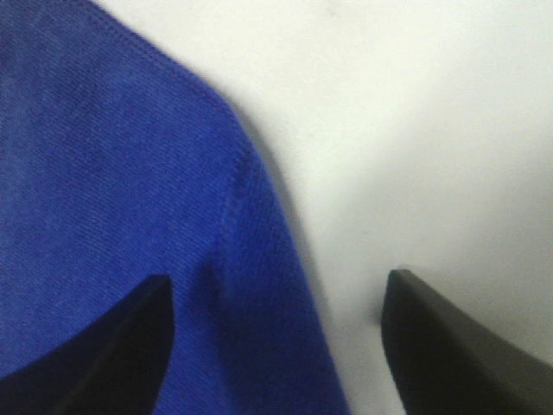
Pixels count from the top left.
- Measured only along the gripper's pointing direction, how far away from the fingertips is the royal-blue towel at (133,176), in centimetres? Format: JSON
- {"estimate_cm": 2.9}
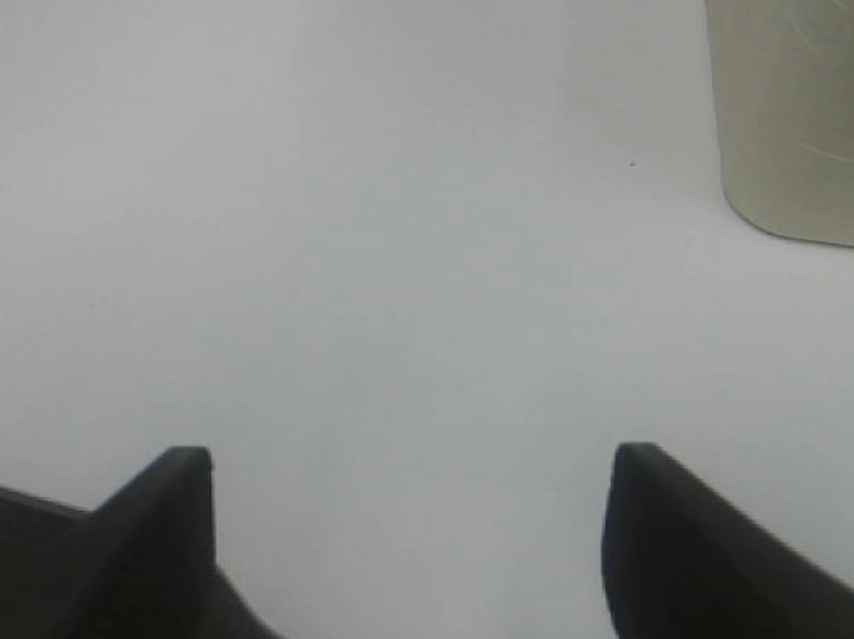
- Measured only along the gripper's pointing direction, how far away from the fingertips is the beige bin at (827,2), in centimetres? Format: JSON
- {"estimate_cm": 24.4}
